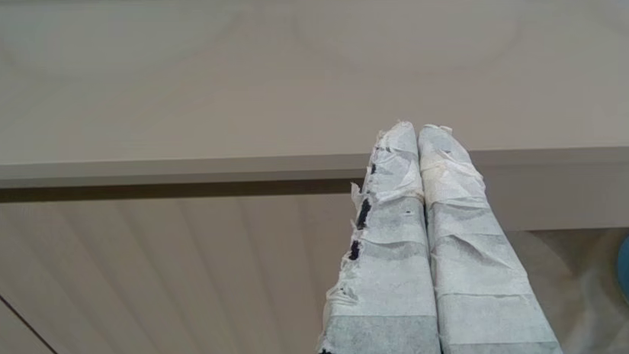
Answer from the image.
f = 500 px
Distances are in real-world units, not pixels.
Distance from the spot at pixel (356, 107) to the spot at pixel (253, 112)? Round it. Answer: approx. 8cm
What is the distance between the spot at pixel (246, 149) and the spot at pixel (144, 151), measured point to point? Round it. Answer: approx. 7cm
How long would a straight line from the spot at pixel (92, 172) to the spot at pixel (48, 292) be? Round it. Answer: approx. 16cm
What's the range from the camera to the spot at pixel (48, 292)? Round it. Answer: approx. 46cm
